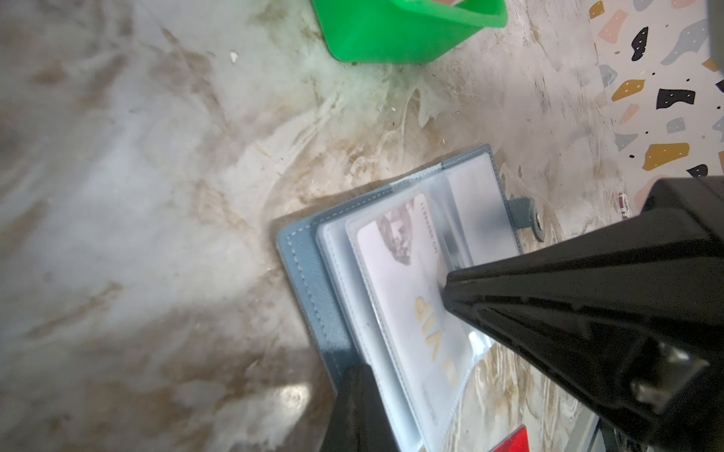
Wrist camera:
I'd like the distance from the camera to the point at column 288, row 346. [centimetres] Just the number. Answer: 8.5
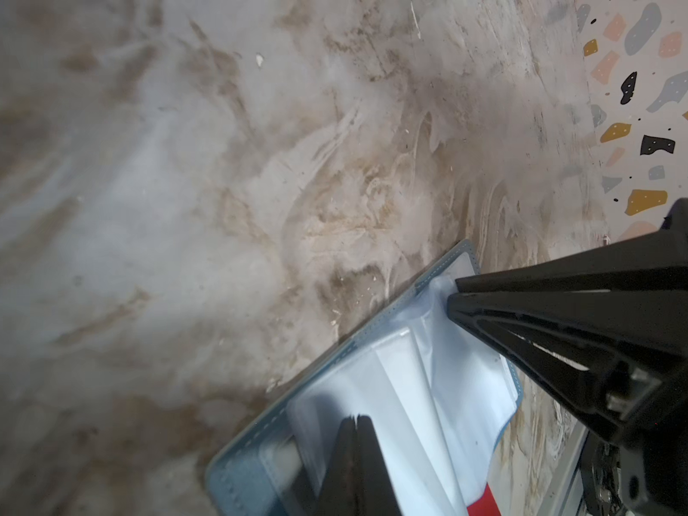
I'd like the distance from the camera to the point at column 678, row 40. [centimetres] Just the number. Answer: 43.5
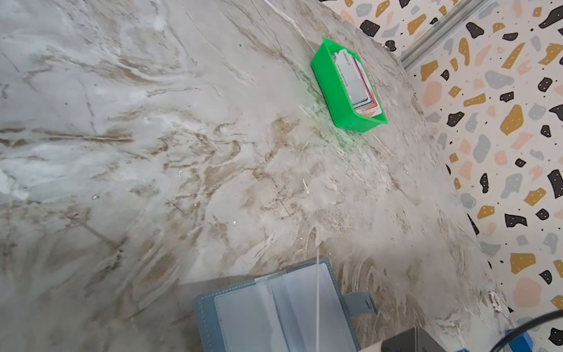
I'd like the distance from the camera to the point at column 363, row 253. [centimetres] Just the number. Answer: 37.6
